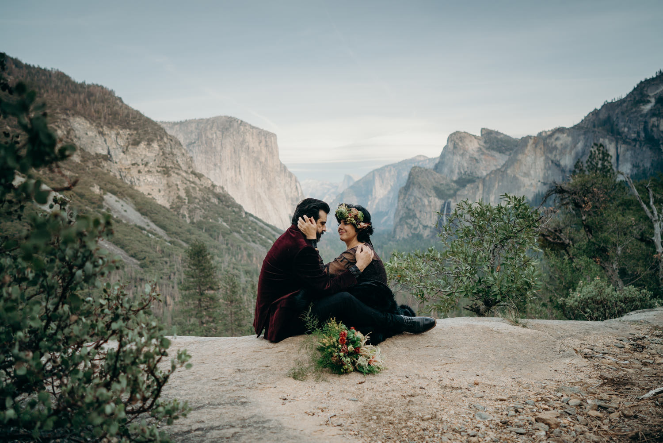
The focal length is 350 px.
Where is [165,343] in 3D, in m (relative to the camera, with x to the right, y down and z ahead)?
(-1.17, 0.85, 2.48)

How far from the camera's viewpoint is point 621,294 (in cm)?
1079

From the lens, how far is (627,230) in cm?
2177

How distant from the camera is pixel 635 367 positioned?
5.08m

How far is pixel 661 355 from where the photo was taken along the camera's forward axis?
5539mm

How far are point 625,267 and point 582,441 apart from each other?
91.0 ft

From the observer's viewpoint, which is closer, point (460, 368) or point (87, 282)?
point (87, 282)

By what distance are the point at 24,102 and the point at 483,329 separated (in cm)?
718

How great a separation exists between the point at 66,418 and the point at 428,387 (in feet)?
12.6

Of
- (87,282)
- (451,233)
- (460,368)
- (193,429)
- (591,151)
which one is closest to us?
(87,282)

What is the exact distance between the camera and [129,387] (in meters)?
2.49

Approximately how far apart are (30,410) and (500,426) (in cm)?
408

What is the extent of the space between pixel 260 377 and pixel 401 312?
2.89m

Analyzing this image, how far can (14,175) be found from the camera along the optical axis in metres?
2.01

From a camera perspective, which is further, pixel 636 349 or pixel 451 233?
pixel 451 233

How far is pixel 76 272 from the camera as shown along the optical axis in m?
2.29

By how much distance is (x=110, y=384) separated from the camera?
2547mm

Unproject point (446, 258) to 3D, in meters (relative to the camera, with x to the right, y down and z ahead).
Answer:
(3.06, 0.98, 9.42)

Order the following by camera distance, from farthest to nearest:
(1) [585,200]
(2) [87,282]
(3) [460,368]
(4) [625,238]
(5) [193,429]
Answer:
(4) [625,238] → (1) [585,200] → (3) [460,368] → (5) [193,429] → (2) [87,282]

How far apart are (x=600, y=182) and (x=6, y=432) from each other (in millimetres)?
33453

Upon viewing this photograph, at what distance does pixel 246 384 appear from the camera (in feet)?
15.0

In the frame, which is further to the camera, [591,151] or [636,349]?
[591,151]

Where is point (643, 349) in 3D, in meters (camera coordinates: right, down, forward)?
(5.22, 2.14, 5.91)
